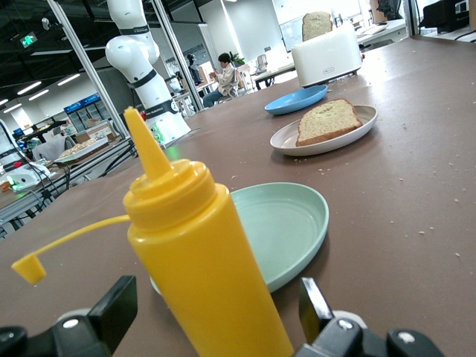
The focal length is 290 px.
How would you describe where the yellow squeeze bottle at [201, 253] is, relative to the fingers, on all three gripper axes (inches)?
Left 0.2 inches, up 1.5 inches, back 1.9 inches.
